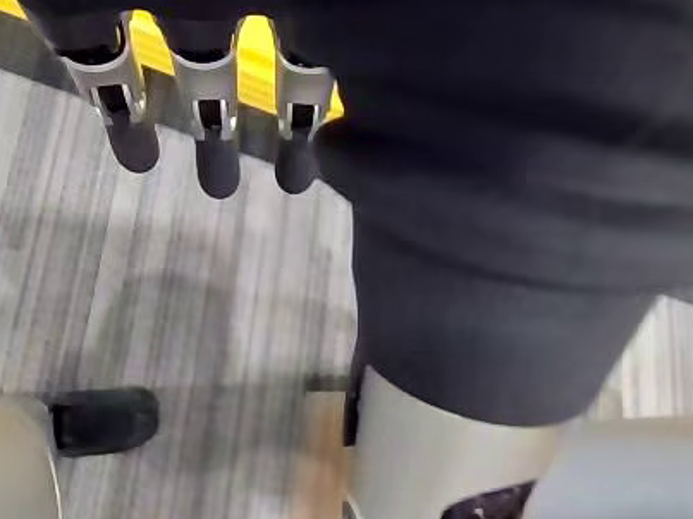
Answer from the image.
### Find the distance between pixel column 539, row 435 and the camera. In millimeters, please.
The camera is 94 millimeters from pixel column 539, row 435.

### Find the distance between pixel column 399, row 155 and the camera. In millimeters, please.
The camera is 70 millimeters from pixel column 399, row 155.

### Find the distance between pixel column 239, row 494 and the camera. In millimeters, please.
The camera is 613 millimeters from pixel column 239, row 494.

